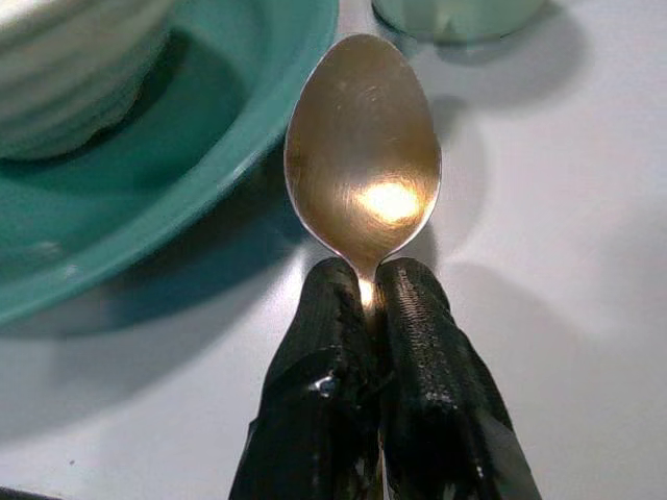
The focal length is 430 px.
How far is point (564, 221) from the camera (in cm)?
12.5
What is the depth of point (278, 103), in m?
0.11
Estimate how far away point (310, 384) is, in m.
0.06
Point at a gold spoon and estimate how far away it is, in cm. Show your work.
Location: (363, 145)
Edges: (285, 133), (432, 211)
Apparent size = √((432 − 285)² + (211 − 133)²) = 166 px
Real size ≈ 4.4 cm
Distance = focal length × real size / apparent size = 430 × 4.4 / 166 = 11.4 cm
